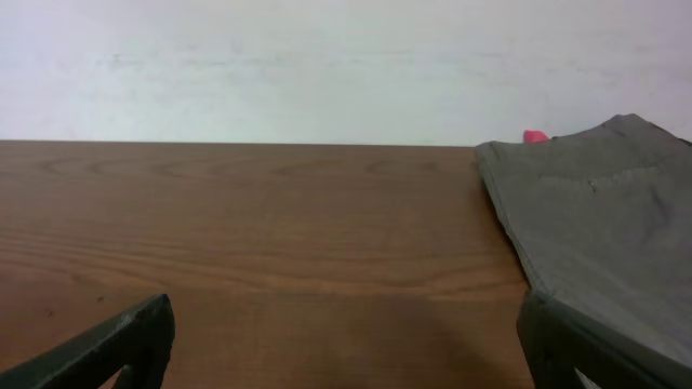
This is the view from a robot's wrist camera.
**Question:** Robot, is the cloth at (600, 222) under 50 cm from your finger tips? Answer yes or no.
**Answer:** yes

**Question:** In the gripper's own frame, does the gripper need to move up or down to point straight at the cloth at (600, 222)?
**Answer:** down

